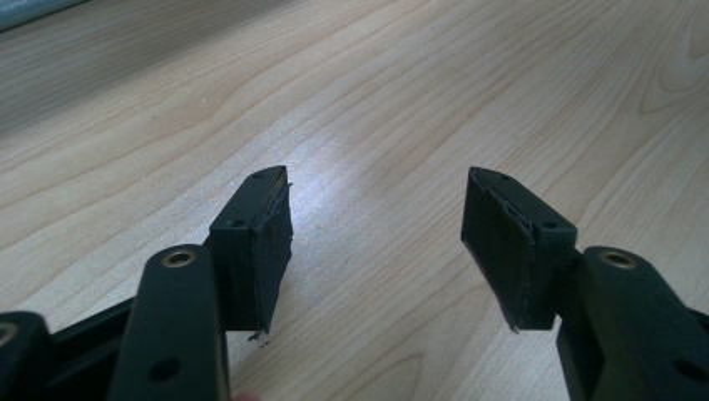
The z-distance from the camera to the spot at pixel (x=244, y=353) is 0.118 m.
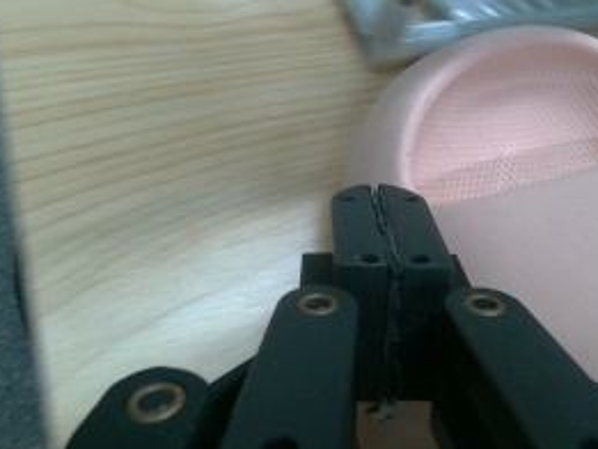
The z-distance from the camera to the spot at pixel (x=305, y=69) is 0.167 m.
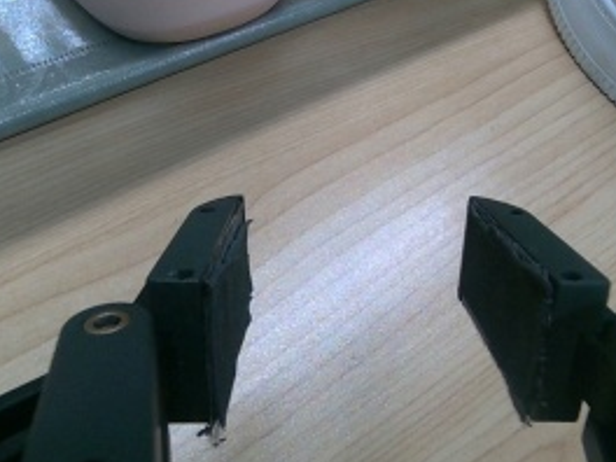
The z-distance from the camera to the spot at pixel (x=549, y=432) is 0.156 m.
